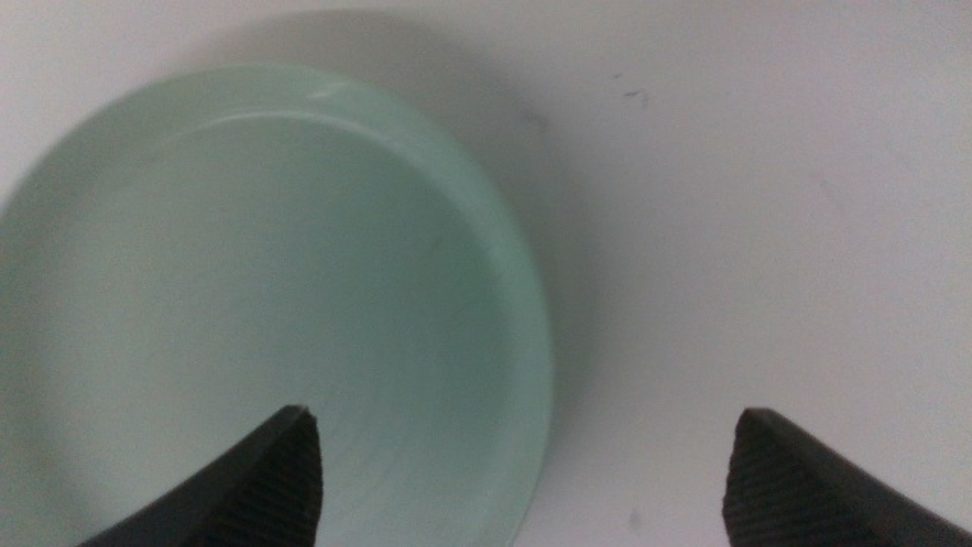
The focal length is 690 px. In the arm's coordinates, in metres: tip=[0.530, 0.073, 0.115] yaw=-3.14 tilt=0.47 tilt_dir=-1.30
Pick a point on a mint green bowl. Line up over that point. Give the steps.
Mint green bowl: at (265, 252)
Spot straight below the gripper: (550, 403)
Gap right in the image: about -0.093 m
Gap up in the image: about 0.047 m
Image right, in the arm's axes = (cos(yaw), sin(yaw)) = (cos(-3.14), sin(-3.14)) = (-1.000, -0.002)
Image up, in the arm's axes = (-sin(yaw), cos(yaw)) = (0.002, -1.000)
Move = gap right * image right + gap up * image up = -0.093 * (-1.000, -0.002) + 0.047 * (0.002, -1.000) = (0.093, -0.047) m
Target = tip + move = (0.530, 0.073) + (0.093, -0.047) = (0.623, 0.026) m
Length of the move = sqrt(0.093^2 + (-0.047)^2) = 0.104 m
Lined up to begin with (within 0.02 m)? 0.104 >= 0.02, so no
